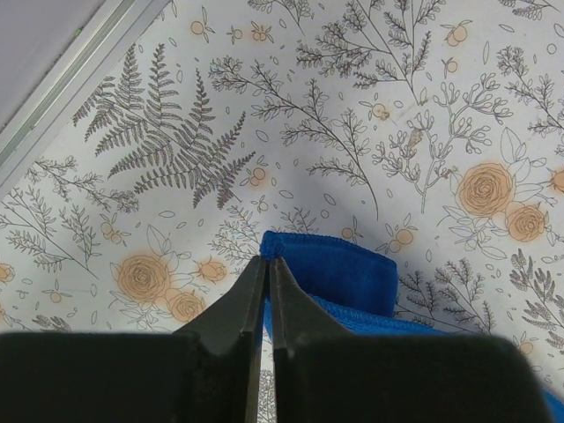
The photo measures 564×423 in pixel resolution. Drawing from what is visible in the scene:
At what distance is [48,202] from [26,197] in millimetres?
17

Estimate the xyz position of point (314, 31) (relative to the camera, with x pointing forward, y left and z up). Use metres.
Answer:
(0.250, -0.021, 0.119)

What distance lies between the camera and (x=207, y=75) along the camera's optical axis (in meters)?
0.26

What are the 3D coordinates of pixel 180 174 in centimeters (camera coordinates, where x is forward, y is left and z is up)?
(27.4, 7.4, 2.7)

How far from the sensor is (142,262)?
29.1 cm

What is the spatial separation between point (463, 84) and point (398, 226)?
0.349 ft

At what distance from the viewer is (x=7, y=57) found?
283mm

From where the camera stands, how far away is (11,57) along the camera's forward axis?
284mm

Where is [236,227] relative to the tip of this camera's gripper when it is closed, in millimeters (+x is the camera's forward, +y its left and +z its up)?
(134, 28, 9)

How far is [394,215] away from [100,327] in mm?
251

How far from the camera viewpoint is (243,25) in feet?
0.82

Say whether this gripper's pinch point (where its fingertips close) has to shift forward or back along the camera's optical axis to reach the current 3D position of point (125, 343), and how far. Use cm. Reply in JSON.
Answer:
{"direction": "back", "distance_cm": 11.6}

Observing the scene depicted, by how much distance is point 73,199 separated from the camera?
0.920 feet

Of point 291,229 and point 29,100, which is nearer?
point 291,229

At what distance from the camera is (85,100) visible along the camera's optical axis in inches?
10.38

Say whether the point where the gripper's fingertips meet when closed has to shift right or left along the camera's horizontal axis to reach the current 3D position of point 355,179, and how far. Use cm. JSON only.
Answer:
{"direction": "right", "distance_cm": 5.8}

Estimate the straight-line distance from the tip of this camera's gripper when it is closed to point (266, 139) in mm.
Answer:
139

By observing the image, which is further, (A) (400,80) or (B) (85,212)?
(B) (85,212)

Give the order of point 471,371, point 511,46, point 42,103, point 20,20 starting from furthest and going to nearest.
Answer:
1. point 42,103
2. point 20,20
3. point 511,46
4. point 471,371

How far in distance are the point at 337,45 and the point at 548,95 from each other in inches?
5.75

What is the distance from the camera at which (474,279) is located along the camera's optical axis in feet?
0.95

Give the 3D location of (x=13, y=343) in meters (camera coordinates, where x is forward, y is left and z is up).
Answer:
(0.033, 0.024, -0.012)

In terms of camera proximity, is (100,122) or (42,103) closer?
(100,122)

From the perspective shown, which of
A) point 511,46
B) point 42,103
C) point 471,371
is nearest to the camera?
point 471,371

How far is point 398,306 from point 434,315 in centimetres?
2.9

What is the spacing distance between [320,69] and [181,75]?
94mm

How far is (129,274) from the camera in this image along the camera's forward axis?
0.964ft
